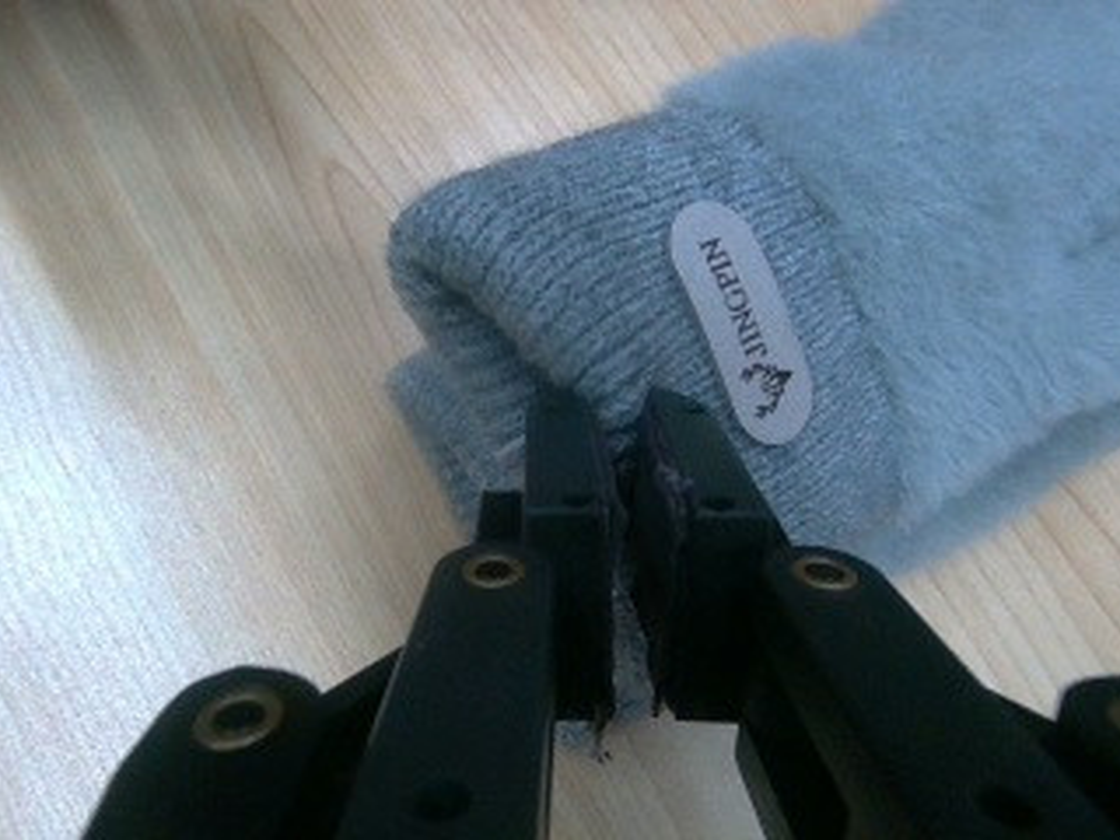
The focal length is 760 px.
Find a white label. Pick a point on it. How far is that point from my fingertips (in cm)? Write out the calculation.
Where the fingertips would meet: pixel (597, 478), depth ≈ 11.2 cm
White label: pixel (743, 320), depth ≈ 10.7 cm
Ahead = object depth - fingertip depth = 10.7 - 11.2 = -0.5 cm
Right of the fingertips ≈ 2.0 cm
Down from the fingertips ≈ -2.2 cm
Distance = sqrt(ahead^2 + right^2 + down^2) = sqrt((-0.5)^2 + 2.0^2 + (-2.2)^2) = 3.0 cm
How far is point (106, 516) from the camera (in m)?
0.148
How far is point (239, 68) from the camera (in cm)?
18.5
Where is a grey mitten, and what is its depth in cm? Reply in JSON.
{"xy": [848, 299], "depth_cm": 11.9}
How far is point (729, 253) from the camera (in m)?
0.108
